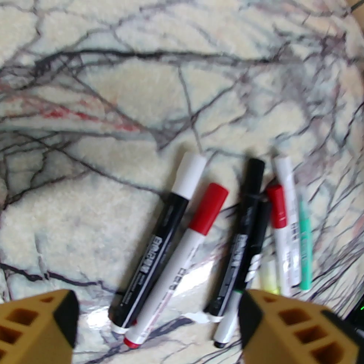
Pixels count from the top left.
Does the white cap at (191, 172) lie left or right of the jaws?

right

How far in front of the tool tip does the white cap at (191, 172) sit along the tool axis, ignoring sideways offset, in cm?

9.2 centimeters

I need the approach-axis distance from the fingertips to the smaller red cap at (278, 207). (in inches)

3.9 inches

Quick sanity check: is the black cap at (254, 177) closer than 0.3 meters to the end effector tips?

yes

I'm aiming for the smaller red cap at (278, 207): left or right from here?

right

